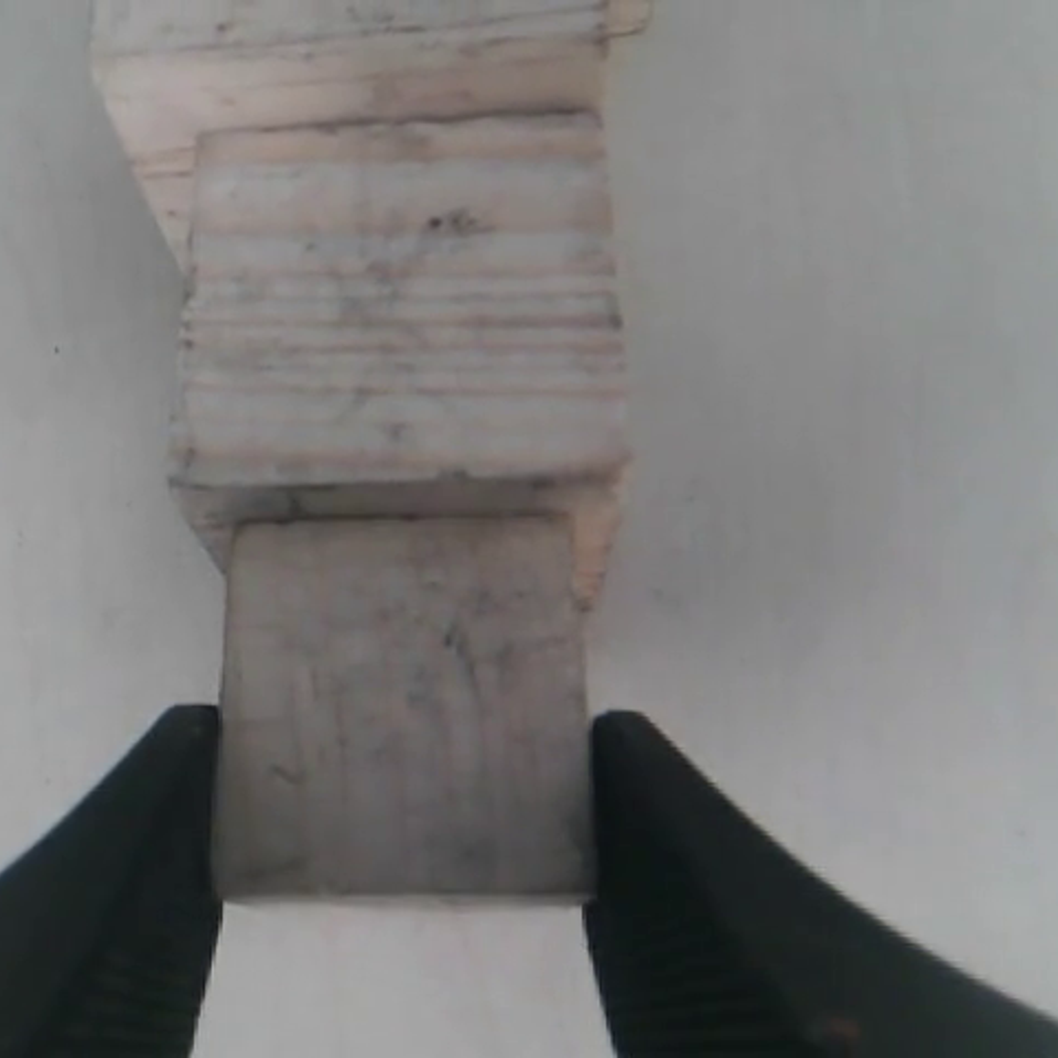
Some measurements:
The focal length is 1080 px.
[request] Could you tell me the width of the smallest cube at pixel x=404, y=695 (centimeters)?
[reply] 3.9
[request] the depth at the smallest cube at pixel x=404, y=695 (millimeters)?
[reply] 115
